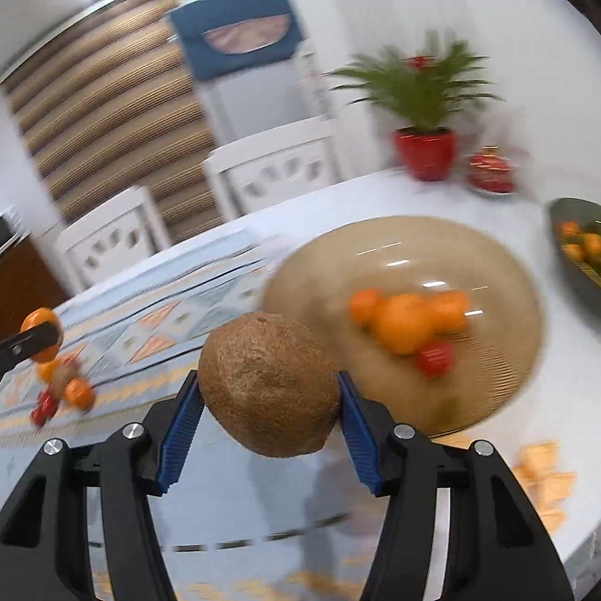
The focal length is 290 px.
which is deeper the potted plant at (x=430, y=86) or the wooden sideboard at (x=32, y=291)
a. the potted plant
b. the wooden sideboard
b
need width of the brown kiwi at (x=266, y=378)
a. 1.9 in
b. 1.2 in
a
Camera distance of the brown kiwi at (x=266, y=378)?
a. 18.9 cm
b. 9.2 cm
b
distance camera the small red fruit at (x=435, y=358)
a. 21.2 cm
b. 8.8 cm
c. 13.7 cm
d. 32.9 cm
a
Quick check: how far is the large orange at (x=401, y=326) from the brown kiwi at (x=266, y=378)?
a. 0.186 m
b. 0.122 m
a
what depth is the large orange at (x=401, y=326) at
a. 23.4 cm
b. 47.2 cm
a
